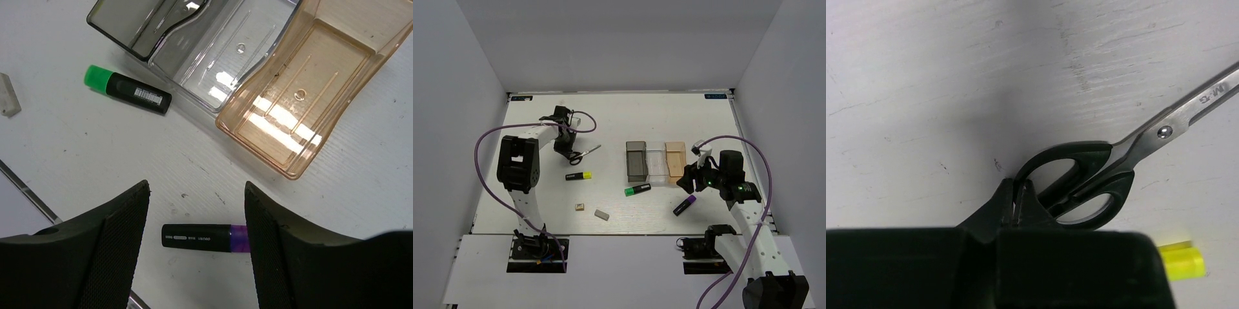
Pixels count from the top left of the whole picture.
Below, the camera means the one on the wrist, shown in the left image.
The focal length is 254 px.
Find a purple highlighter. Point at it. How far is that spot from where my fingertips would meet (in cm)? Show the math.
Where the fingertips would meet: pixel (195, 186), depth ≈ 14.9 cm
Purple highlighter: pixel (207, 236), depth ≈ 25.2 cm
Ahead = object depth - fingertip depth = 25.2 - 14.9 = 10.3 cm
Right of the fingertips ≈ 0.7 cm
Down from the fingertips ≈ 6.2 cm
Straight-line distance = √(ahead² + right² + down²) = √(10.3² + 0.7² + 6.2²) = 12.0 cm
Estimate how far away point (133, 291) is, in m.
0.280
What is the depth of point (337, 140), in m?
0.248
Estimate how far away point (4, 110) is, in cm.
31.5
